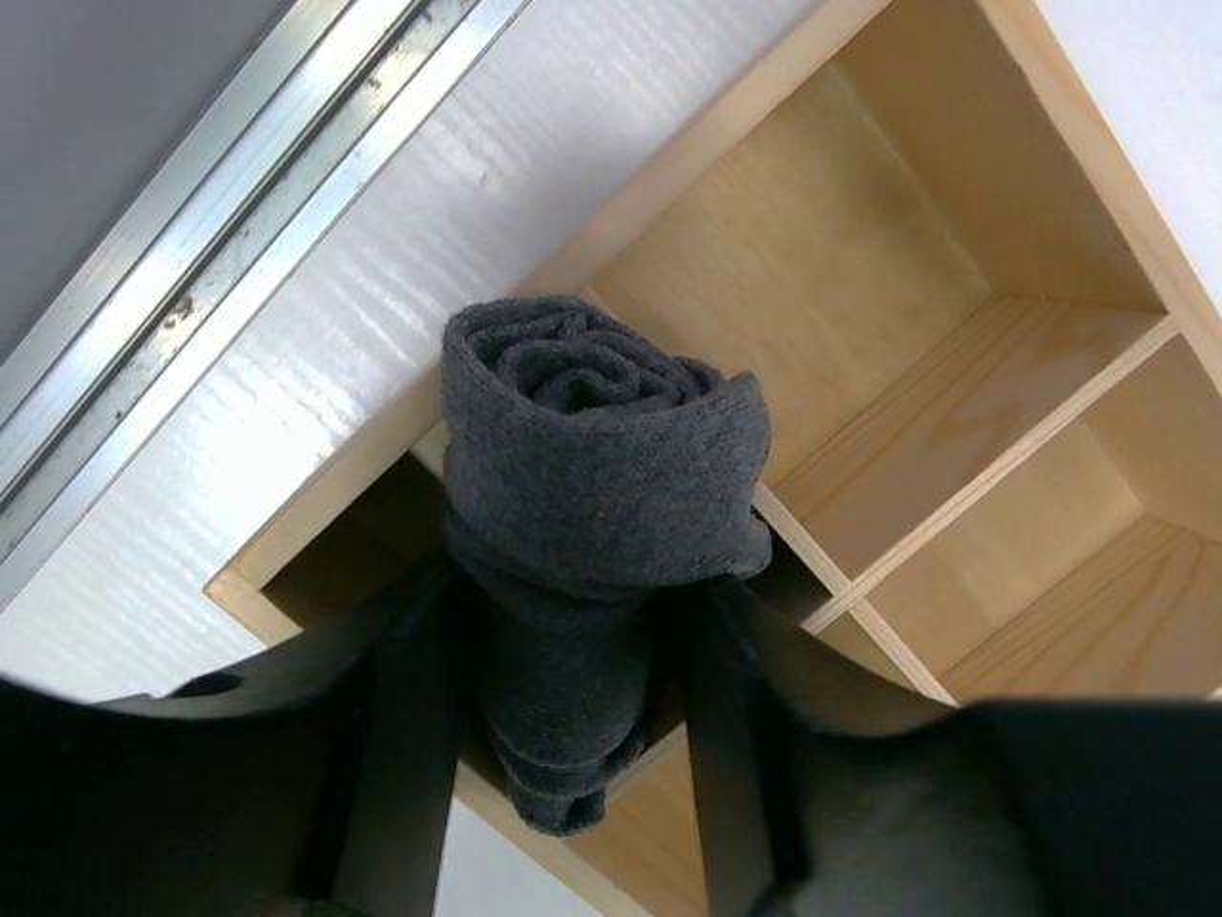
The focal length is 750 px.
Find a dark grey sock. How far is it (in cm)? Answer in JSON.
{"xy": [604, 457], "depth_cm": 10.4}
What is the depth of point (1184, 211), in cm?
17.3
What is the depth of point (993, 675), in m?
0.188
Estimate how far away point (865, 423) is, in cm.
17.3
